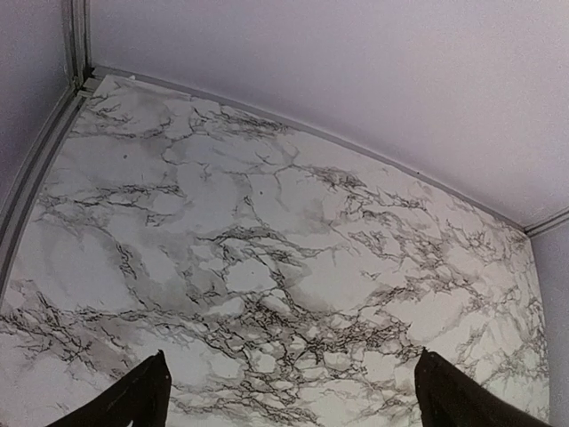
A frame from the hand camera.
(1) depth from camera for the spot at [72, 117]
Tell me briefly.
Solution: 31.1 centimeters or so.
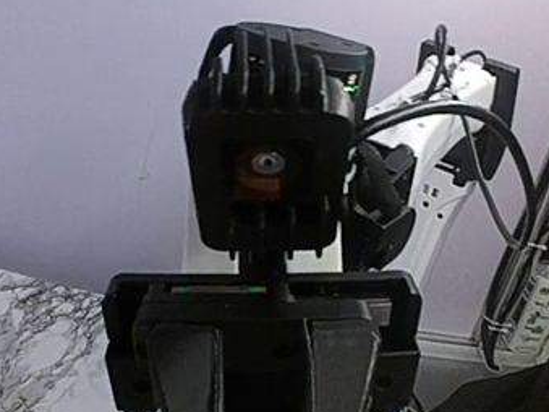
(2) depth from camera for the spot at [172, 279]
Tell me briefly.
Solution: 17.0 centimeters or so.
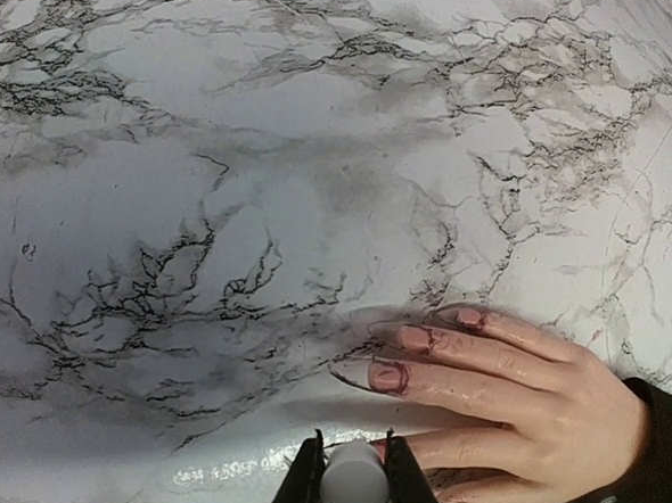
(3) depth from camera for the spot at [276, 381]
Tell me briefly.
Solution: 14.5 centimeters or so.
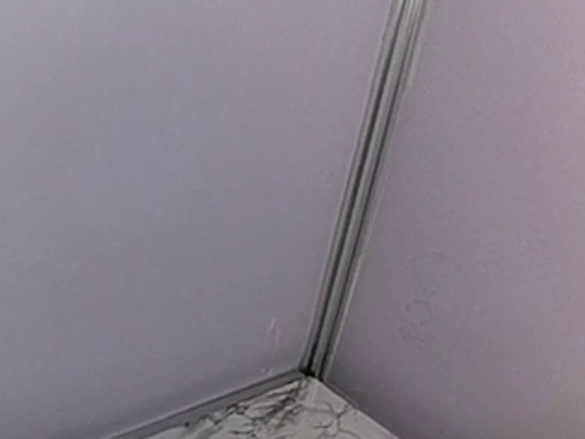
(4) depth from camera for the spot at [207, 71]
Tell me briefly.
Solution: 63.6 centimeters or so.
